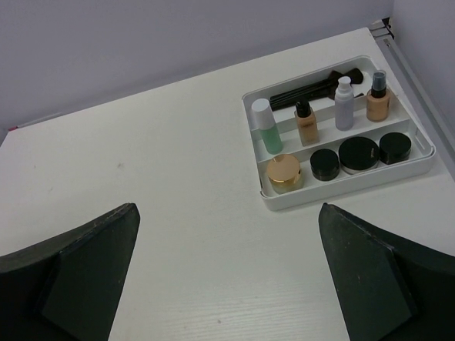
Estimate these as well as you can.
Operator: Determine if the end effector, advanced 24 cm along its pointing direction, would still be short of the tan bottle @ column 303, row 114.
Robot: Yes.
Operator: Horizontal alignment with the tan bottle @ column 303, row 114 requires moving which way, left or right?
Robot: right
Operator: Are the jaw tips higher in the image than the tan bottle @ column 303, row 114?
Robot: No.
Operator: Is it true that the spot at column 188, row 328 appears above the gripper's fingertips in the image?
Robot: No.
